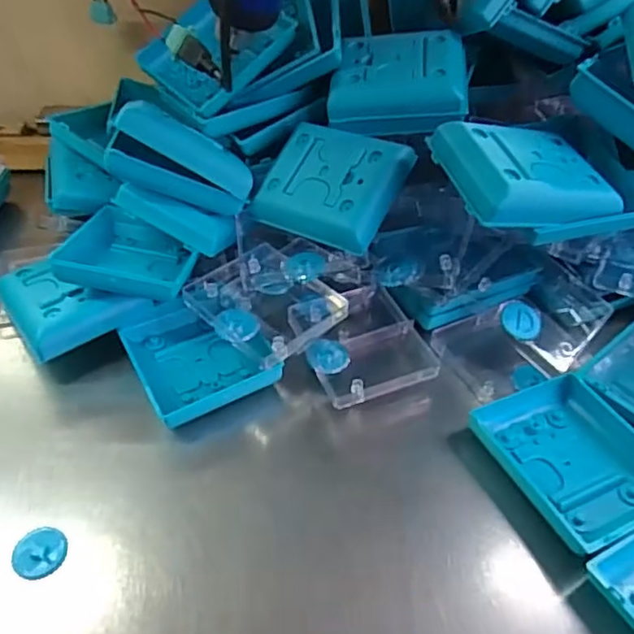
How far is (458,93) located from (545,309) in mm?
196

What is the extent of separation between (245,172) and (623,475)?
347 millimetres

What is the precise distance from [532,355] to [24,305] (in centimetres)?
39.2

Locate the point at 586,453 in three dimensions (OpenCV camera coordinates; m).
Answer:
(0.186, 0.094, 0.408)

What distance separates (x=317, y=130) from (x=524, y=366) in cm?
25.0

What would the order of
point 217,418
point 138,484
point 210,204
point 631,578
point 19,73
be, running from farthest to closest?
point 19,73
point 210,204
point 217,418
point 138,484
point 631,578

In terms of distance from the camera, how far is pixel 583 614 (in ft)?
1.117

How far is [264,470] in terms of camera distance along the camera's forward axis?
0.414 meters

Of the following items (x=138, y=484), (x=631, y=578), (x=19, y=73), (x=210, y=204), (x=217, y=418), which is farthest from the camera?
(x=19, y=73)

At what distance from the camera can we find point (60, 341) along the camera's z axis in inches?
17.04

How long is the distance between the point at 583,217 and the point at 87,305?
1.186 feet

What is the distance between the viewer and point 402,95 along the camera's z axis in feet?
1.560

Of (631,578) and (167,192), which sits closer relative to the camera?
(631,578)

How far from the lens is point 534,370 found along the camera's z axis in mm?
458

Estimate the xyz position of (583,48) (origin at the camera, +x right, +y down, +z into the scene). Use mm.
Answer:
(219, -221, 488)

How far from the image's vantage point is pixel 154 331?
1.580 ft

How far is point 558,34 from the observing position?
18.98 inches

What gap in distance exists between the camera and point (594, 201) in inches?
15.63

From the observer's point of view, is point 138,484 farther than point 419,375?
No

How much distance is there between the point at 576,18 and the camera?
1.579 feet

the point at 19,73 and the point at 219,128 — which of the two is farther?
the point at 19,73

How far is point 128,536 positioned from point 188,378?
121 mm

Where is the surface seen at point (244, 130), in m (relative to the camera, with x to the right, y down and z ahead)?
(-0.062, -0.159, 0.506)
